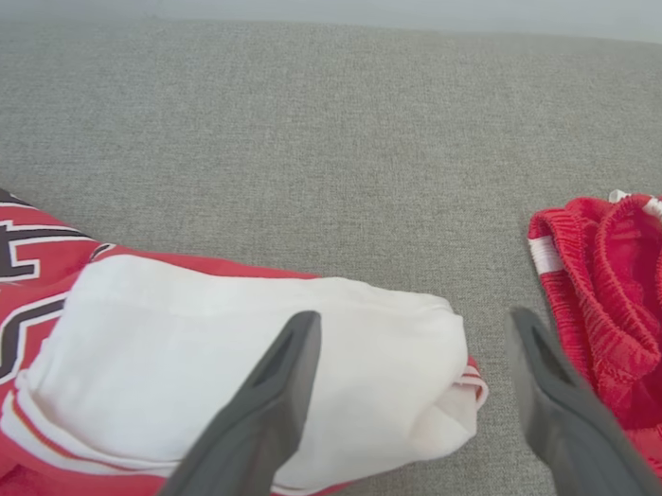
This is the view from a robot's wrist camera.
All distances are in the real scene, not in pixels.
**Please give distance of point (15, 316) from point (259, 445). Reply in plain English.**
A string stretched from point (15, 316) to point (259, 445) would measure 0.151 m.

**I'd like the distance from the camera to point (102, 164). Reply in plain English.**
The range from the camera to point (102, 164) is 0.260 m.

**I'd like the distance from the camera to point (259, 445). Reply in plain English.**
The range from the camera to point (259, 445) is 0.075 m.

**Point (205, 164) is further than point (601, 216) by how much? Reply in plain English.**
Point (205, 164) sits deeper in the scene than point (601, 216), by 0.054 m.

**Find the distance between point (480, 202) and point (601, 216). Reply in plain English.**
Point (480, 202) and point (601, 216) sit about 0.061 m from each other.

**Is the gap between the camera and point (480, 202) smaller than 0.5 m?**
Yes

